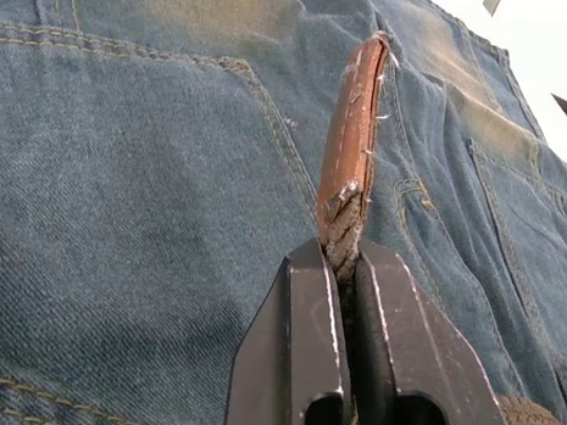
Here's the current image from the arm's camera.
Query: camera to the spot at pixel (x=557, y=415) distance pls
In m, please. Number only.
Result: 0.22
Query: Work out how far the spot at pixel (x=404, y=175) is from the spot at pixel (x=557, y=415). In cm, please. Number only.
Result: 14
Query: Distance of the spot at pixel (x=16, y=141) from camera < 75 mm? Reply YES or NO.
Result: NO.
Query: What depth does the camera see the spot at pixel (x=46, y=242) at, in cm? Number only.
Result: 13
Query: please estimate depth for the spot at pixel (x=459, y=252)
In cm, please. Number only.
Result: 26
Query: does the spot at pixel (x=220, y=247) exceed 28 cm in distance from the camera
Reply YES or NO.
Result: NO.
